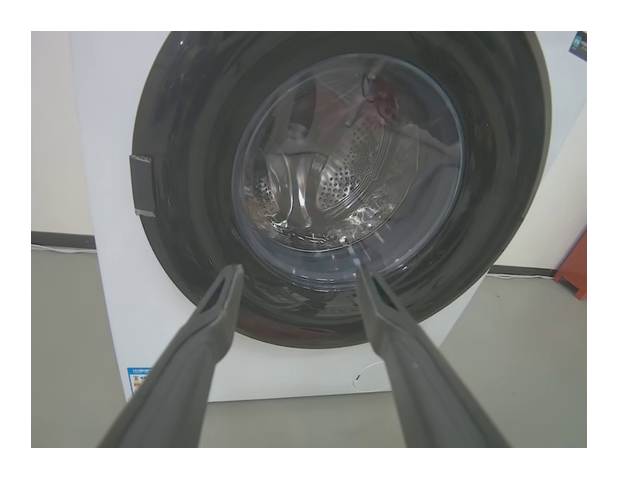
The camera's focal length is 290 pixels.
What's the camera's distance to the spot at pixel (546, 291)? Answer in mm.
around 1036 mm
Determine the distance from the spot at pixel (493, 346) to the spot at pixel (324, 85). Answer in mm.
around 817 mm
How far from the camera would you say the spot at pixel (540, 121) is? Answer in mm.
around 309 mm
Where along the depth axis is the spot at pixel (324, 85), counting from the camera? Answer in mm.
around 288 mm
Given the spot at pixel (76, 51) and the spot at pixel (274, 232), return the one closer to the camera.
the spot at pixel (76, 51)
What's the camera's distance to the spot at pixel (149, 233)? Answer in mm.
around 287 mm
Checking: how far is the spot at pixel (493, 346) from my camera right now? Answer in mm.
around 768 mm
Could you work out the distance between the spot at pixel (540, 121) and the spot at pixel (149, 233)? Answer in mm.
around 446 mm
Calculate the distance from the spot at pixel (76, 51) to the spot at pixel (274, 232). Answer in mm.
around 263 mm
